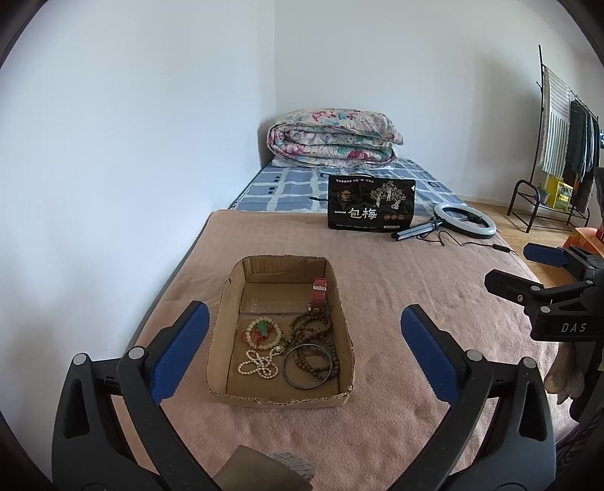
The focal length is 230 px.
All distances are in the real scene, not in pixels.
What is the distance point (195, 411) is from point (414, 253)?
555 mm

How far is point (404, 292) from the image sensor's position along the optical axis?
422mm

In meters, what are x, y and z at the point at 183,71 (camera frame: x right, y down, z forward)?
(-0.290, -0.403, 0.402)

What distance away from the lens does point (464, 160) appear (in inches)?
60.55

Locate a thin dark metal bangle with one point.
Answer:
(307, 366)

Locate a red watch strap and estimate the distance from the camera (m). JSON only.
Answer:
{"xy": [318, 292], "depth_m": 0.348}

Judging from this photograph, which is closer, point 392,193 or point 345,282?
point 345,282

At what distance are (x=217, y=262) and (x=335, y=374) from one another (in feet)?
1.14

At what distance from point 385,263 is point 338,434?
37.5cm

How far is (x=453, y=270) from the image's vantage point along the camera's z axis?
0.47 meters

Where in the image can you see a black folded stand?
[464,221]

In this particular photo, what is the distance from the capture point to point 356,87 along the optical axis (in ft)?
4.49

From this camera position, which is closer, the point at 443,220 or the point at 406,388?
the point at 406,388

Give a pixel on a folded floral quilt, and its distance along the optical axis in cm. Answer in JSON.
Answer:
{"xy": [334, 138], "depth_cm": 114.7}

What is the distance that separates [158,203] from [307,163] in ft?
2.99

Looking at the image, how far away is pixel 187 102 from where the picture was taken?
0.46 meters

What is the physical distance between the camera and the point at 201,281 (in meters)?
0.45

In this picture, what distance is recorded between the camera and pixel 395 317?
1.212 ft

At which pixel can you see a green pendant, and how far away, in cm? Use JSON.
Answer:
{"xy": [262, 331], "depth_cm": 34.2}

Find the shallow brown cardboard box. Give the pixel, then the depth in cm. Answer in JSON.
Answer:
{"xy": [342, 332], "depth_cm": 29.9}

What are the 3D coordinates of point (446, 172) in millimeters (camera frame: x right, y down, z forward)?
(1186, -546, 1619)

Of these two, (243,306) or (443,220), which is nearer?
(243,306)

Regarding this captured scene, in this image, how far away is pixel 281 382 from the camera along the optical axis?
27.1cm
